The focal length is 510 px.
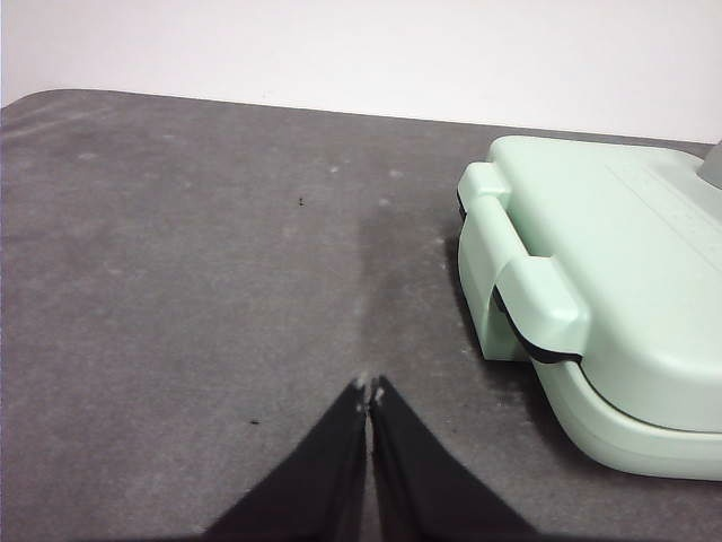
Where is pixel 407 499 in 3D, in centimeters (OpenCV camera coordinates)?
(0.5, 3.2, 7.2)

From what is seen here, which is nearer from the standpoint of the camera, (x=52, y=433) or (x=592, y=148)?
(x=52, y=433)

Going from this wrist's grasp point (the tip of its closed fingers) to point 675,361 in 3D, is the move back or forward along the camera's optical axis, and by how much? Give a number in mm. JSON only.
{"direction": "forward", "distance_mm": 67}

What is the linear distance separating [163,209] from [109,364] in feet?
0.587

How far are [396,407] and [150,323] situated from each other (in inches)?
9.64

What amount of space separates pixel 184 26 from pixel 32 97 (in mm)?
206

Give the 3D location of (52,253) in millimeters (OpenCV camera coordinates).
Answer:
(-218, -12, 355)

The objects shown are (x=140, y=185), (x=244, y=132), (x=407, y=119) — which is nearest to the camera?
(x=140, y=185)

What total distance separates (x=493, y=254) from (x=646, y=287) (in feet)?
0.250

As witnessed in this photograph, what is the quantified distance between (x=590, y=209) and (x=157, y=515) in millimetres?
263

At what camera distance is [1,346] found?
280mm

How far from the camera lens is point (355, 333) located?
0.315 m

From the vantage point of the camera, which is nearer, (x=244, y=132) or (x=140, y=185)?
(x=140, y=185)

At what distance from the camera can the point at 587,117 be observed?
0.716 meters

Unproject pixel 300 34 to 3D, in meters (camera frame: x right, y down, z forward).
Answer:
(-0.086, -0.295, 0.641)

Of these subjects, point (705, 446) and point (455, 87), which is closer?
point (705, 446)

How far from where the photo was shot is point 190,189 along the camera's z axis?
1.492 ft

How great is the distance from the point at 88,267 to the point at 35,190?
0.136 m

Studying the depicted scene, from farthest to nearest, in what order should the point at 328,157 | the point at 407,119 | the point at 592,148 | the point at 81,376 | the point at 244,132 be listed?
the point at 407,119, the point at 244,132, the point at 328,157, the point at 592,148, the point at 81,376

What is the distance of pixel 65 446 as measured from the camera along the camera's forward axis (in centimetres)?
23.3

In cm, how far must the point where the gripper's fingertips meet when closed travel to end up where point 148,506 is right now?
14.6

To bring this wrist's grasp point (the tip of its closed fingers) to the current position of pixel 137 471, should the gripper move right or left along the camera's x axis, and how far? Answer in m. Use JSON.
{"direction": "left", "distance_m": 0.103}

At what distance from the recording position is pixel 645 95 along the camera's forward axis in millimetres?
701

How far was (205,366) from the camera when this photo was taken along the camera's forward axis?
280 mm

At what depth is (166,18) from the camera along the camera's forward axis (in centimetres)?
62.4

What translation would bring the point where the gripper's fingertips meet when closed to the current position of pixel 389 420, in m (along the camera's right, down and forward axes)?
(0.003, -0.002, -0.028)

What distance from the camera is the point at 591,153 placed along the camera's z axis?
36.7 cm
